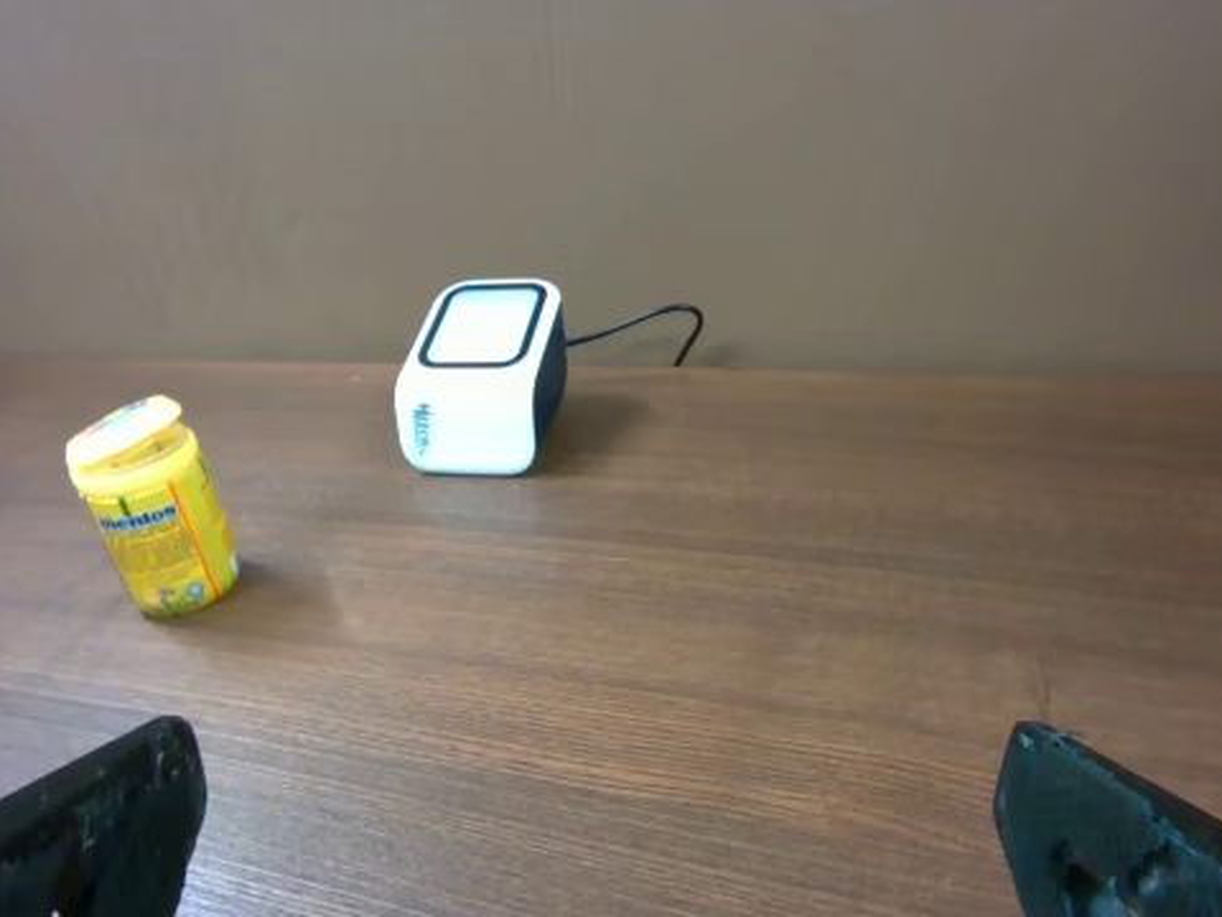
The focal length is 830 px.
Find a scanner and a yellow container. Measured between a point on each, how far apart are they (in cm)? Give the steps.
Scanner: at (482, 378), depth ≈ 49.8 cm
Yellow container: at (156, 510), depth ≈ 39.0 cm
Gap across the image ≈ 15.8 cm
Depth gap = 49.8 - 39.0 = 10.8 cm
Total distance = √(gap across the image² + depth gap²) = √(15.8² + 10.8²) = 19.1 cm
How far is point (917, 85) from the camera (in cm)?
51.4
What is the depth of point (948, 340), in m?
0.588
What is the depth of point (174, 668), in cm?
38.3
